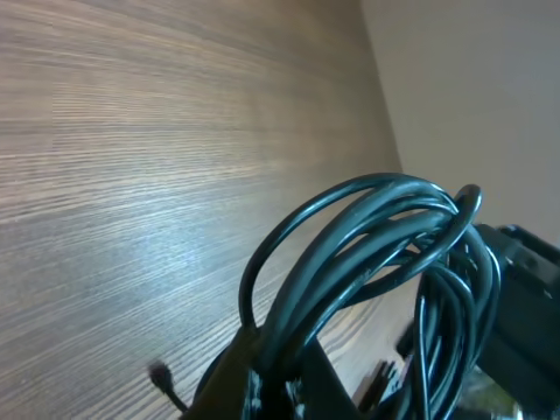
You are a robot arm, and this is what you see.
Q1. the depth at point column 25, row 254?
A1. 22.2 centimeters

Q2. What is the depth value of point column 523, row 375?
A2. 17.3 centimeters

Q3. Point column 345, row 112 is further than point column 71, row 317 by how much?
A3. 44.9 centimeters

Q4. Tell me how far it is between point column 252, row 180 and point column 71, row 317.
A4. 23.3 centimeters

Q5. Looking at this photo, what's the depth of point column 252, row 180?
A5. 42.0 centimeters

